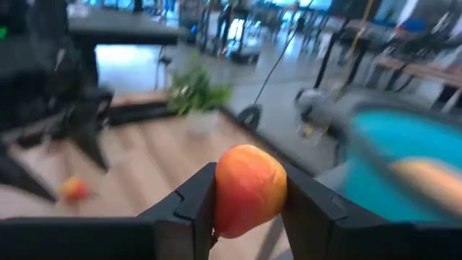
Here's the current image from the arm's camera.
the small orange-red pear-shaped fruit seen at x=250, y=175 how wide
Answer:
1 inch
Give me the depth of the small orange-red pear-shaped fruit seen at x=250, y=175.
Answer:
3 inches
